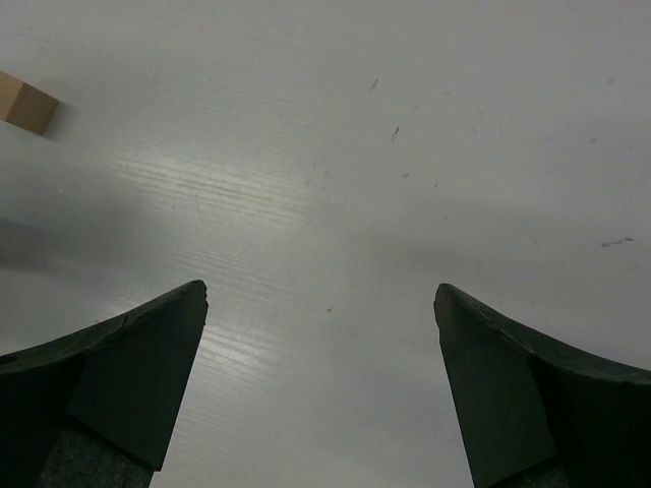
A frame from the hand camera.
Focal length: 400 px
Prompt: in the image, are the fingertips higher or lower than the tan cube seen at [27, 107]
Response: lower

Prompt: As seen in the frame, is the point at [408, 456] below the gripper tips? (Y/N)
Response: Y

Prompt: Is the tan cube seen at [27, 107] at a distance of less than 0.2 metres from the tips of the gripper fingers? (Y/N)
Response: N

